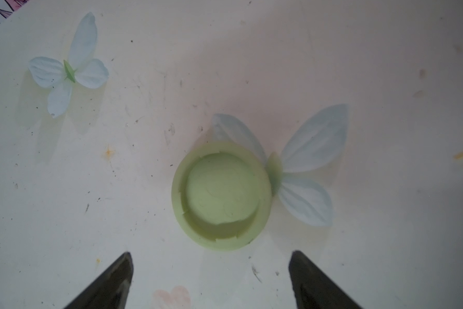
State the distance between the gripper fingertips and the printed butterfly near (317, 139).
About 113 millimetres.
